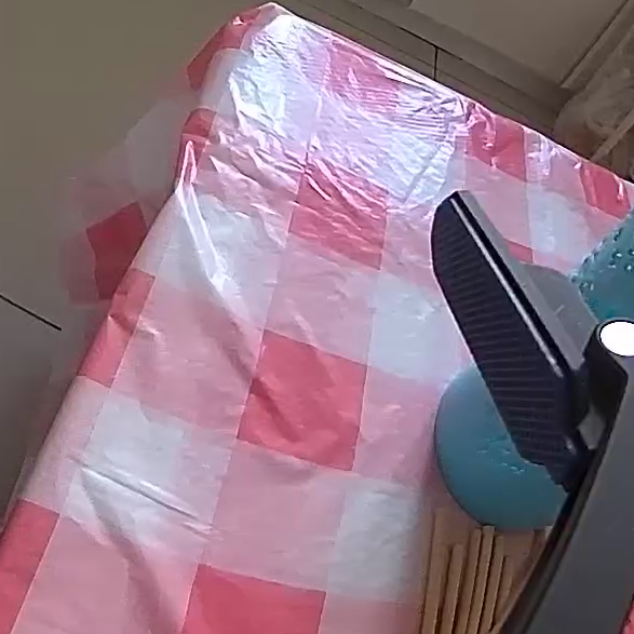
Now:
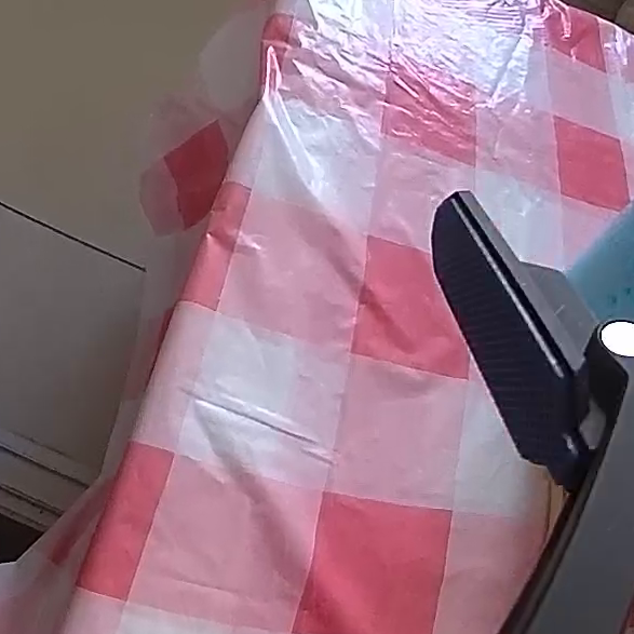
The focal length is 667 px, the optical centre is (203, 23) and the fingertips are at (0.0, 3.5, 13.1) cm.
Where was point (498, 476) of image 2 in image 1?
[373, 561]
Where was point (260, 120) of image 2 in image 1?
[171, 212]
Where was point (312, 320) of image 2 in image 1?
[201, 405]
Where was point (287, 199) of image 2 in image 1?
[189, 289]
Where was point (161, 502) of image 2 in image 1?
[44, 558]
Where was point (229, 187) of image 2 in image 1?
[134, 273]
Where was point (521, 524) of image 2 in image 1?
[397, 606]
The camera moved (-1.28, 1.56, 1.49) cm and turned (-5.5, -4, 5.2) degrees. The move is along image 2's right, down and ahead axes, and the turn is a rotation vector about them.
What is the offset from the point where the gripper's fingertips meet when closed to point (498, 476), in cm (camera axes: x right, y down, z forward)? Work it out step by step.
Same point in image 1: (373, 561)
Lens distortion: too large to triangulate
Depth by eye ≈ 19.8 cm
Right of the camera ≈ 11.6 cm
Down from the camera ≈ 17.8 cm
Offset = (right, down, depth) - fingertips = (11.6, 17.8, 19.8) - (0.0, 3.5, 13.1) = (11.6, 14.3, 6.7) cm
Between the fingers? no
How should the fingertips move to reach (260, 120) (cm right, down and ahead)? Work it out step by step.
Same point in image 1: (171, 212)
Lens distortion: too large to triangulate
Depth by eye ≈ 29.4 cm
Right of the camera = (x - centre x) · depth / focal length = (260 - 203) · 29.4 / 667 = 2.5 cm
Down from the camera = (y - centre y) · depth / focal length = (120 - 23) · 29.4 / 667 = 4.3 cm
Offset = (right, down, depth) - fingertips = (2.5, 4.3, 29.4) - (0.0, 3.5, 13.1) = (2.5, 0.8, 16.3) cm
Between the fingers? no
